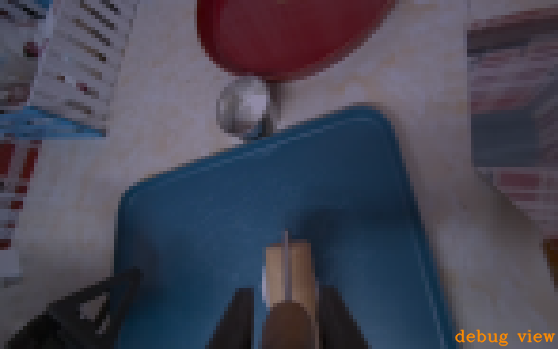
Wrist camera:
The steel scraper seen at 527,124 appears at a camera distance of 197 millimetres.
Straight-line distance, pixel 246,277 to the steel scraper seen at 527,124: 288 millimetres.
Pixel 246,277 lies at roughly 266 millimetres from the camera.
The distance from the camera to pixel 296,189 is 265 millimetres.
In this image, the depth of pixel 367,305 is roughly 214 millimetres.
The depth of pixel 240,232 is 282 millimetres.
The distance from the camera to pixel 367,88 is 261 millimetres.
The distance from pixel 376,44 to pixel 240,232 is 250 millimetres.
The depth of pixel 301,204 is 259 millimetres.
